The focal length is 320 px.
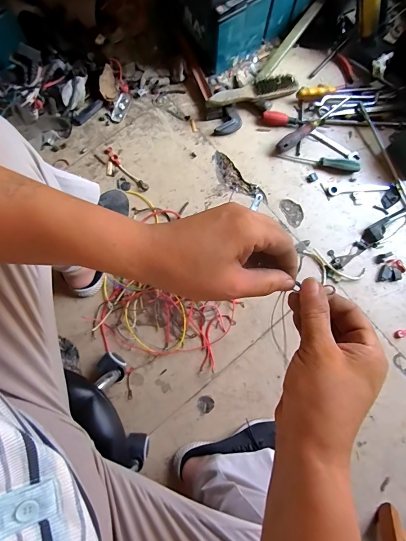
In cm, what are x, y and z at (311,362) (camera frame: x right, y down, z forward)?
(7.5, 6.3, 21.8)

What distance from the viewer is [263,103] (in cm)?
78.3

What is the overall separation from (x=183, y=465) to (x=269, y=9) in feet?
3.355

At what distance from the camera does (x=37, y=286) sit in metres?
0.355

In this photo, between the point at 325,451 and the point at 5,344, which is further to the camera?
the point at 5,344

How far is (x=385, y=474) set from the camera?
2.146 feet

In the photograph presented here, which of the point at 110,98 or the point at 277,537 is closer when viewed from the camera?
the point at 277,537

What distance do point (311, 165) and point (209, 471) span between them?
0.687 metres

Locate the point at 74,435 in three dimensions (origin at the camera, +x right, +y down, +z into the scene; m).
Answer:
(-0.158, 0.203, 0.389)

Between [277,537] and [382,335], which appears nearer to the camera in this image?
[277,537]

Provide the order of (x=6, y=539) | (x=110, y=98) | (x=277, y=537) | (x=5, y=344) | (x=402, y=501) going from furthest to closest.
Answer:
(x=110, y=98)
(x=402, y=501)
(x=5, y=344)
(x=277, y=537)
(x=6, y=539)

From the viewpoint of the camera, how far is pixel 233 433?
65.2cm

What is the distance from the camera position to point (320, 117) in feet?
2.609

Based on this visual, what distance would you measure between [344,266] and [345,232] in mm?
83

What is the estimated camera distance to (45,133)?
746 mm

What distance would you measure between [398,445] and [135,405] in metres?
0.563

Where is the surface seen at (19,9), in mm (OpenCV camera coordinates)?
(-399, -567, 687)

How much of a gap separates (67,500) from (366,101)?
3.123 ft

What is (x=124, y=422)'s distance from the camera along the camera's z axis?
2.182ft

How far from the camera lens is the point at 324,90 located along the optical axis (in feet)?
2.546

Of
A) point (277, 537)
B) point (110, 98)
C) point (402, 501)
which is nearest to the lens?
point (277, 537)

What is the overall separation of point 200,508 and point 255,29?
0.973m

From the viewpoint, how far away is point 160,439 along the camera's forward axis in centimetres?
66.2
